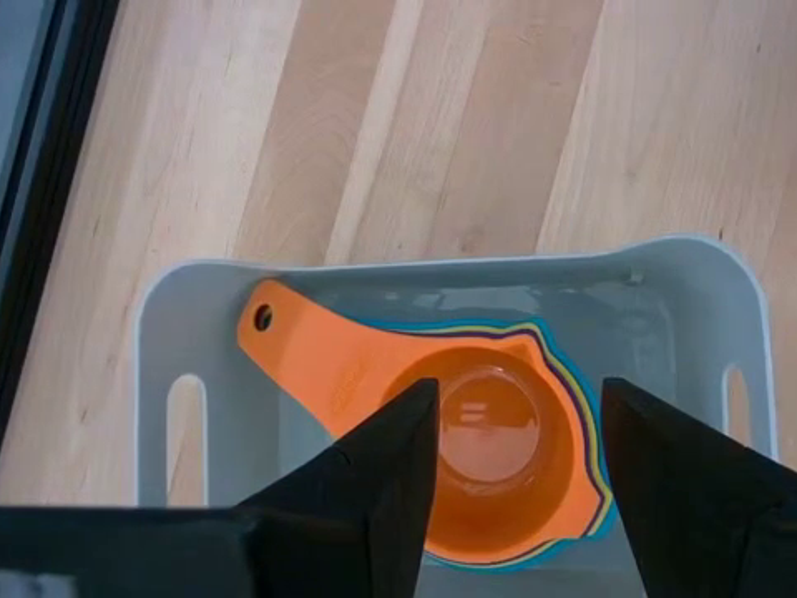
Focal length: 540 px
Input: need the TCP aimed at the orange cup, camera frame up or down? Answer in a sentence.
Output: It has to go down to point at the orange cup.
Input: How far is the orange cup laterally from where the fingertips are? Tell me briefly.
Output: Around 0.7 centimeters to the right.
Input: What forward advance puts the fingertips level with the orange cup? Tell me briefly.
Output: The orange cup: 4.6 centimeters.
